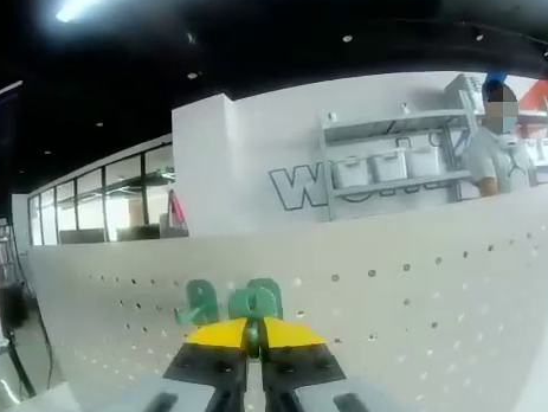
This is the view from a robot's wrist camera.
(1) Need depth of the pegboard located at (389, 311) from the camera.
Solution: Its depth is about 0.15 metres.
(2) If you measured straight from the pegboard located at (389, 311) to the mounted hook located at (200, 301) with a ruler, what would you get?
Solution: Somewhere around 0.14 metres.
(3) Which sits further from the lens, the spot at (278, 94) or the mounted hook located at (200, 301)?
Solution: Farther: the spot at (278, 94)
(4) Is the spot at (384, 37) or the green hook located at (256, 298) the nearer one?
Solution: That would be the green hook located at (256, 298).
(5) Which is the more distant of the spot at (169, 171) and the spot at (202, 62)?
Solution: The spot at (169, 171), I'd say.
(6) Determine the distance from the spot at (202, 62) to the green hook located at (256, 298).
Solution: Looks like 2.55 metres.
(7) please estimate depth for the spot at (427, 200)
Solution: That's 2.27 metres.
